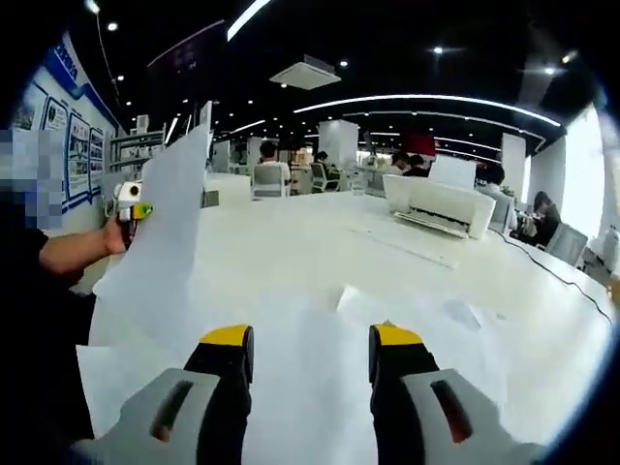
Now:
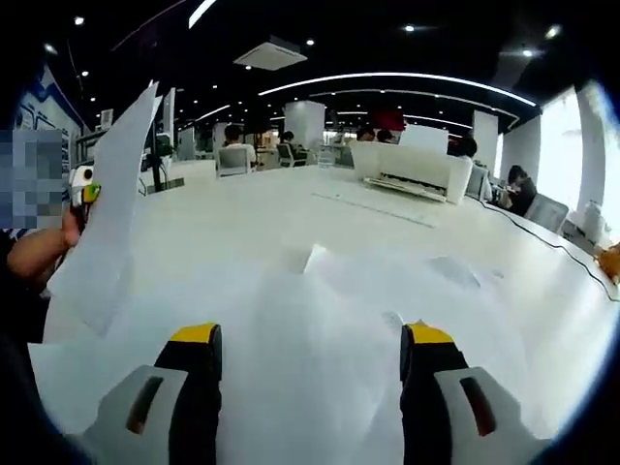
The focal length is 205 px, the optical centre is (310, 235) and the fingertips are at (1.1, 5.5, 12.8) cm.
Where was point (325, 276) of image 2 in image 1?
[354, 315]
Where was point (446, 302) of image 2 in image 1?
[449, 342]
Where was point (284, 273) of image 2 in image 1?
[318, 310]
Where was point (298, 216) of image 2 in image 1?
[333, 253]
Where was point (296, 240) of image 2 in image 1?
[329, 278]
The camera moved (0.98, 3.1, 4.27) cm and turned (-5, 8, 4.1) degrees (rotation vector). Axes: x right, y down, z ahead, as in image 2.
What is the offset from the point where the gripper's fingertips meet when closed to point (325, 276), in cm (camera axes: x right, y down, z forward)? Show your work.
Match in image 1: (354, 315)
Lens distortion: too large to triangulate
Estimated depth: about 19.4 cm
Right of the camera = (x - centre x) * depth / focal length = (325 - 310) * 19.4 / 205 = 1.4 cm
Down from the camera = (y - centre y) * depth / focal length = (276 - 235) * 19.4 / 205 = 3.9 cm
From the fingertips = (right, down, depth) - fingertips = (1.4, 3.9, 19.4) - (1.1, 5.5, 12.8) = (0.3, -1.6, 6.6) cm
Between the fingers? no
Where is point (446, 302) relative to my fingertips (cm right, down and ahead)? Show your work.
Match in image 1: (449, 342)
Lens distortion: too large to triangulate
Estimated depth: about 15.2 cm
Right of the camera: about 12.6 cm
Down from the camera: about 6.2 cm
From the fingertips = (right, down, depth) - fingertips = (12.6, 6.2, 15.2) - (1.1, 5.5, 12.8) = (11.5, 0.7, 2.4) cm
Between the fingers? no
